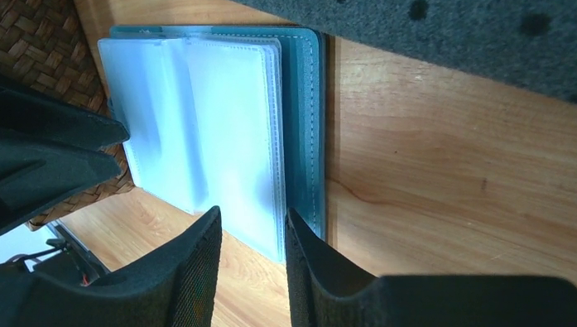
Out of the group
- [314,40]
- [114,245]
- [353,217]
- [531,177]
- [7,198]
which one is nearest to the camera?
[531,177]

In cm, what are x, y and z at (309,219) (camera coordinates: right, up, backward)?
(0.8, -2.4, -14.9)

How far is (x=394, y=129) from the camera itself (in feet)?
0.39

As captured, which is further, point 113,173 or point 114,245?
point 114,245

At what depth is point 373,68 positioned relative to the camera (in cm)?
11.4

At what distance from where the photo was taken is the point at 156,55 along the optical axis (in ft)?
0.55

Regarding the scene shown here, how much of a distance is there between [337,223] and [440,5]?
0.315ft

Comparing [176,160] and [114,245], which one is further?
[114,245]

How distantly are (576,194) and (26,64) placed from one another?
0.938 ft

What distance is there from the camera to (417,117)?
0.363 ft

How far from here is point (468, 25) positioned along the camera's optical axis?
6.9 centimetres

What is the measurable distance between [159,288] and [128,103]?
0.549ft

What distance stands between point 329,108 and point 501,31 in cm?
6.9

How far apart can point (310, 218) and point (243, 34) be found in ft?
0.26

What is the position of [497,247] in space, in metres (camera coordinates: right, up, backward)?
(0.062, -0.025, -0.109)

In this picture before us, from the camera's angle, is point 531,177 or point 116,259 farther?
point 116,259

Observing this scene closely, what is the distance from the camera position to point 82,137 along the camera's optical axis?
0.21 m

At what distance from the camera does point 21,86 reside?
0.624 feet

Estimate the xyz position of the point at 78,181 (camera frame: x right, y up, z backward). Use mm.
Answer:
(-112, -10, -182)

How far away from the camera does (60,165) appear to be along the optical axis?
17.4 cm

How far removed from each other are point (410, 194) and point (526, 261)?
3.7cm

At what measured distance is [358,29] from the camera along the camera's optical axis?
0.09 m

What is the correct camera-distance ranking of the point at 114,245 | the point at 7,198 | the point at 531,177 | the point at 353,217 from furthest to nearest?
the point at 114,245, the point at 7,198, the point at 353,217, the point at 531,177
